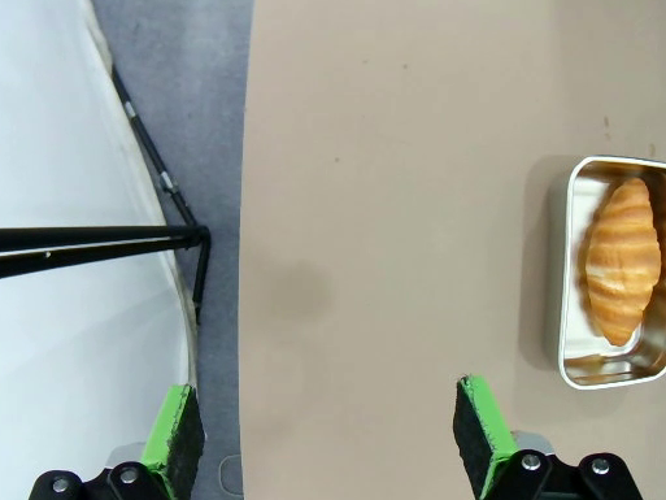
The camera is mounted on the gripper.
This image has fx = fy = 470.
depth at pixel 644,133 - 368 millimeters
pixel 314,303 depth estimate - 386 millimeters
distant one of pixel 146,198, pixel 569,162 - pixel 146,198
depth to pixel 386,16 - 370 millimeters
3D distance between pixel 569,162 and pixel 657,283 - 133 millimeters
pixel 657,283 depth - 343 millimeters
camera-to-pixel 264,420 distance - 392 millimeters
